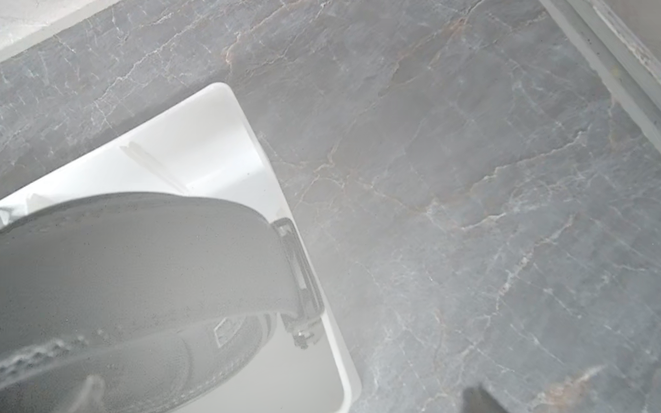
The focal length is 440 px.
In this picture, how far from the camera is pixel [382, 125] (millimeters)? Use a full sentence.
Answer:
The distance from the camera to pixel [382, 125] is 289 millimetres.
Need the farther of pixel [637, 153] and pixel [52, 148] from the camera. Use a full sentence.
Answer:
Depth comparison of pixel [637, 153] and pixel [52, 148]: the farther is pixel [52, 148].
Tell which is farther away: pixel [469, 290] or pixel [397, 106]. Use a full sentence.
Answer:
For pixel [469, 290] versus pixel [397, 106], the deeper object is pixel [397, 106].
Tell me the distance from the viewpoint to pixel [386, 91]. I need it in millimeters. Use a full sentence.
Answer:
Seen from the camera, pixel [386, 91] lies at a depth of 297 millimetres.
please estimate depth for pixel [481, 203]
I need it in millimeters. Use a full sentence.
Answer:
The camera sees pixel [481, 203] at a depth of 265 millimetres.
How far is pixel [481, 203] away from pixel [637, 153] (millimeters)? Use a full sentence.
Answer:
The distance from pixel [481, 203] to pixel [637, 153] is 90 millimetres.
